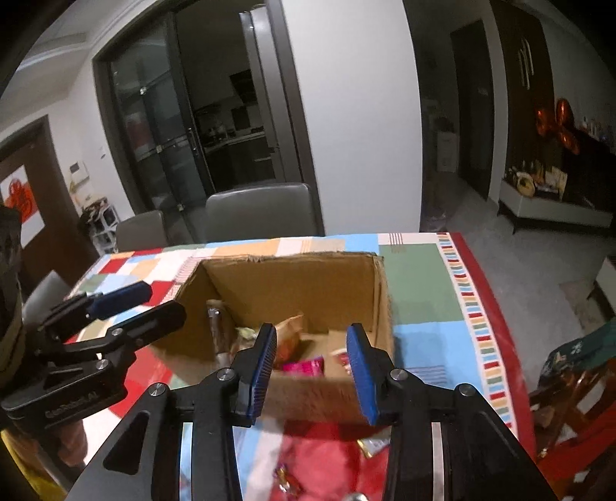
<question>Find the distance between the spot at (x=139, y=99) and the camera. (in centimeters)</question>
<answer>The depth at the spot at (x=139, y=99) is 106.0 cm.</answer>
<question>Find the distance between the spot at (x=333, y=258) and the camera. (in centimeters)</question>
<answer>The depth at the spot at (x=333, y=258) is 26.4 cm.</answer>
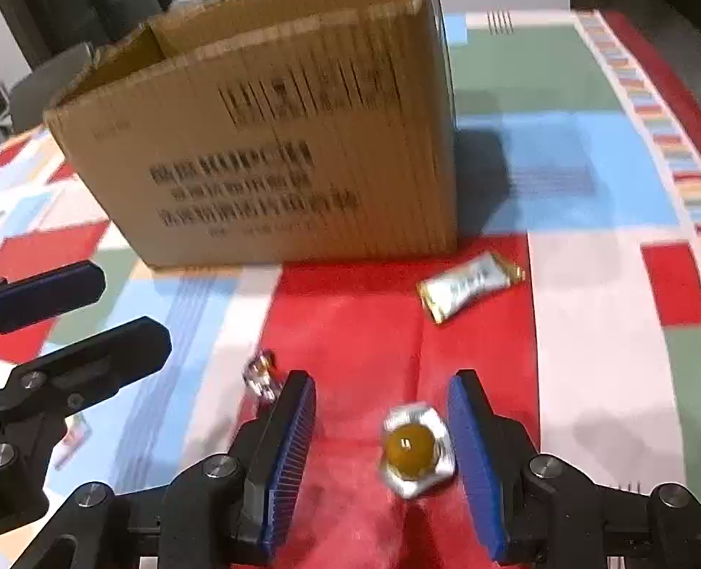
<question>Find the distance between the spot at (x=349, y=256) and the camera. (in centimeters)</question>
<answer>The depth at the spot at (x=349, y=256) is 27.4 cm.</answer>
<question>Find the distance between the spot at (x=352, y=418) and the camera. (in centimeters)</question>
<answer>The depth at the spot at (x=352, y=418) is 21.9 cm.</answer>
